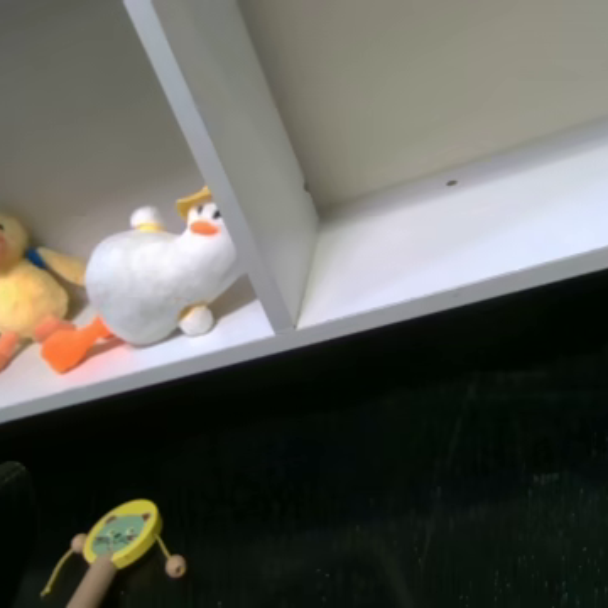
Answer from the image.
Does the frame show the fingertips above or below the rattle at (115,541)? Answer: above
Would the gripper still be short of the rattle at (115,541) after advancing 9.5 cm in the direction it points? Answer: yes
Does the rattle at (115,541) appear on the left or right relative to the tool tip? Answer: left
